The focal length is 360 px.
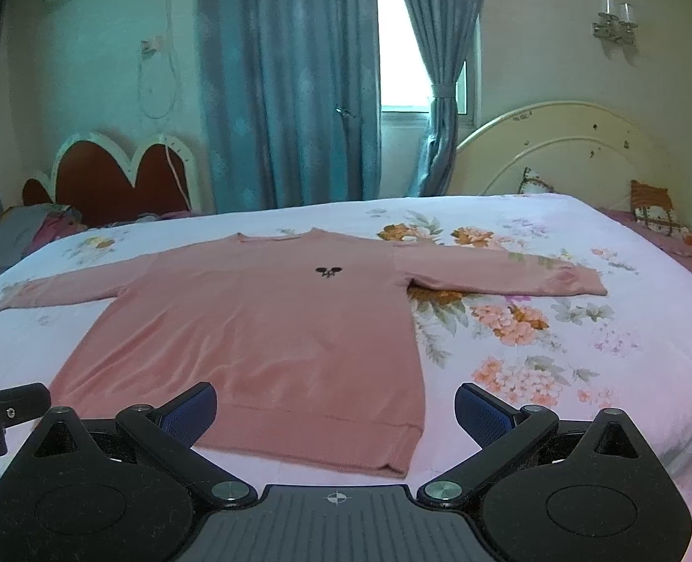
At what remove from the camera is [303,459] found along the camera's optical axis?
28.1 centimetres

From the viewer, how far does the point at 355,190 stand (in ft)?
5.34

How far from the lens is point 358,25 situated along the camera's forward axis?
1.26 meters

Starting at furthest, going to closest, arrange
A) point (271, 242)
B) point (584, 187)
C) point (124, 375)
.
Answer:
point (584, 187), point (271, 242), point (124, 375)

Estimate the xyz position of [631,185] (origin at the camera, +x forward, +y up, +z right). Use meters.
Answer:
(1.536, 0.566, 1.628)

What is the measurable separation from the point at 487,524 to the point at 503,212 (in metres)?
0.88

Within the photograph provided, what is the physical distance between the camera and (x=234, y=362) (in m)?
0.39

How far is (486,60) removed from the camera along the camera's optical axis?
1.40m

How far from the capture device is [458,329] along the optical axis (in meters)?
0.45

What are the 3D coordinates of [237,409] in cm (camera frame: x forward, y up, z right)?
(32.7, -12.4, -10.6)

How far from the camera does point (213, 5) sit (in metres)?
1.22

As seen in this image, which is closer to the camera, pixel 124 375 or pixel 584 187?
pixel 124 375

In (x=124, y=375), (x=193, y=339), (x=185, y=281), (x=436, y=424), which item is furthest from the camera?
(x=185, y=281)

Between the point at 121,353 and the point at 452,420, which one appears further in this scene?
the point at 121,353

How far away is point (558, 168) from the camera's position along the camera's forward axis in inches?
60.96

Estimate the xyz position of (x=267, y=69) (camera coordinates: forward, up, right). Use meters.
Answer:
(1.374, 0.938, -0.336)

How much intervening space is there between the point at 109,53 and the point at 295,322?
76.83 inches

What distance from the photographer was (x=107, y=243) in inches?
31.63

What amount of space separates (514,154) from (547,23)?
758 mm

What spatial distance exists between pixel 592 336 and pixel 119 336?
661 millimetres

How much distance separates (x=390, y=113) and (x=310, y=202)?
56.5cm

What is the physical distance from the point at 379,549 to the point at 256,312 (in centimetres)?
46.5
